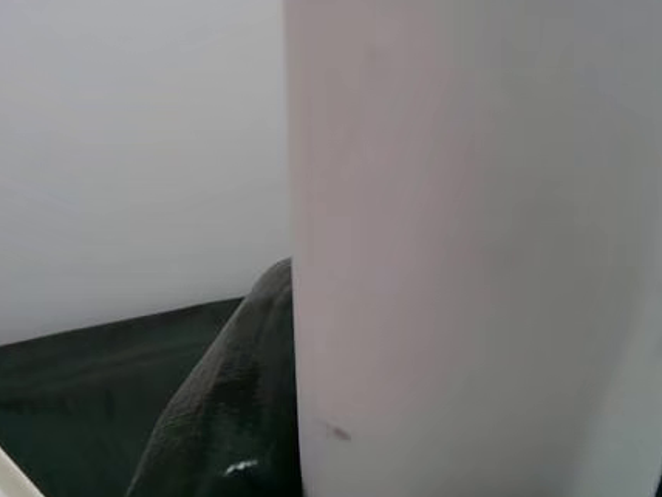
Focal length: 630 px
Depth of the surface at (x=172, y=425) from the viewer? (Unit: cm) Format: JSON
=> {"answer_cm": 6.2}
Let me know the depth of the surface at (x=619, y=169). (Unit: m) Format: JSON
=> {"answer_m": 0.051}
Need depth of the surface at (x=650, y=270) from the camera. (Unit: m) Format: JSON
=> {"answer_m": 0.055}
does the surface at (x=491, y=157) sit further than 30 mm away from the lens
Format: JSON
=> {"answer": true}
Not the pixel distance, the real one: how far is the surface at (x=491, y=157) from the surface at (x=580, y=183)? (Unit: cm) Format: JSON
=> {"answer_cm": 0.8}
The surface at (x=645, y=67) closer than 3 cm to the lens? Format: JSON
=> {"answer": false}
